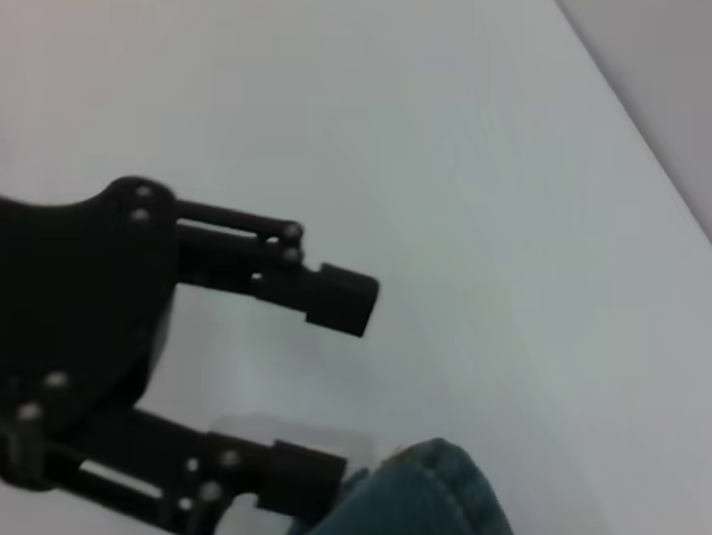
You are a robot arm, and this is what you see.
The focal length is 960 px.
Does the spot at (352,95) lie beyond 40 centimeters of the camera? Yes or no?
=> yes
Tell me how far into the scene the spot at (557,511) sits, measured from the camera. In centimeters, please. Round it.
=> 36
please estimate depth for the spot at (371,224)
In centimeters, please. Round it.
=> 45
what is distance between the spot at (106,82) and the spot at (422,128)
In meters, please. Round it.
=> 0.16
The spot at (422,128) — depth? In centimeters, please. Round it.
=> 50
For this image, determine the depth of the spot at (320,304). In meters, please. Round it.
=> 0.27
